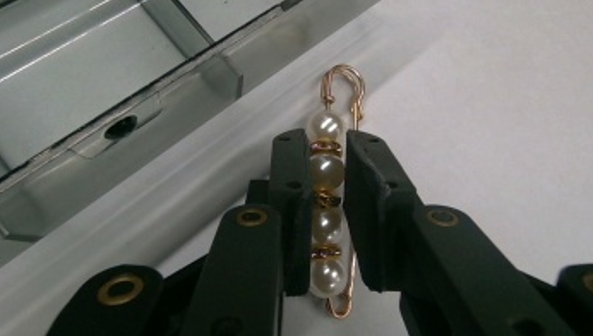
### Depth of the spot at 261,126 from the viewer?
11.4 cm from the camera.

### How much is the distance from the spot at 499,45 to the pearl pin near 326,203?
Close to 9.9 cm.

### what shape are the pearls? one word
round

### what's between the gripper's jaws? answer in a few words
a gold pin with pearls

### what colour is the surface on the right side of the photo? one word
white

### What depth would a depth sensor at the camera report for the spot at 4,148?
The depth is 10.0 cm.

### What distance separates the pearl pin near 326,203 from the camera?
Its depth is about 9.4 cm.

